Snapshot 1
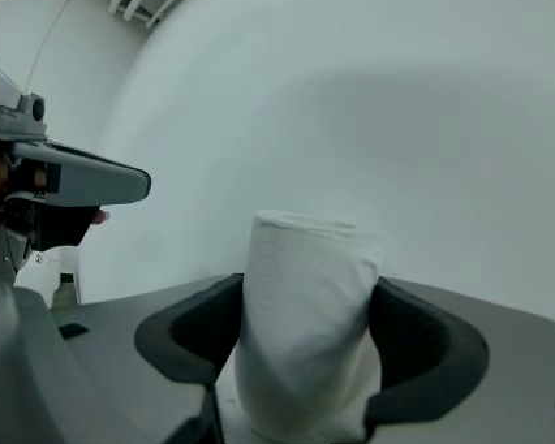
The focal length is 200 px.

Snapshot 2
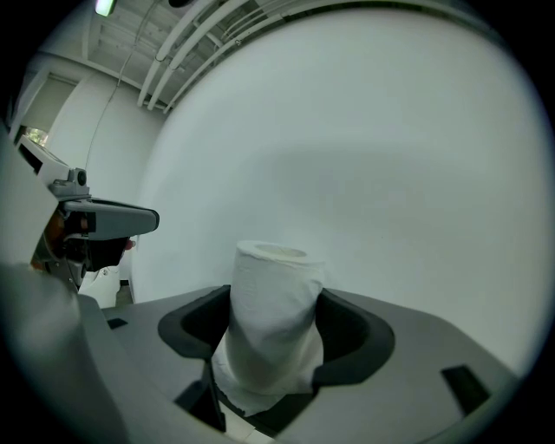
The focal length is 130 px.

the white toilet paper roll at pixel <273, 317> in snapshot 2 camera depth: 7.5cm.
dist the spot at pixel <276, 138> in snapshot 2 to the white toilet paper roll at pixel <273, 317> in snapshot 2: 20.5cm.
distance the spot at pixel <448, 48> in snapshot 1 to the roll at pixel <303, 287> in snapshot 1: 20.4cm.
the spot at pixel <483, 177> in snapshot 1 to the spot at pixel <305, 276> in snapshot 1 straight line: 12.4cm.
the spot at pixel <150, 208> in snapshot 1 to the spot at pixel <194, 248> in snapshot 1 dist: 16.3cm.
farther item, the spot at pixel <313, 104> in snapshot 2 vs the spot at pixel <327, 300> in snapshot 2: The spot at pixel <313, 104> in snapshot 2.
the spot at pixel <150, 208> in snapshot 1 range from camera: 33.1cm.
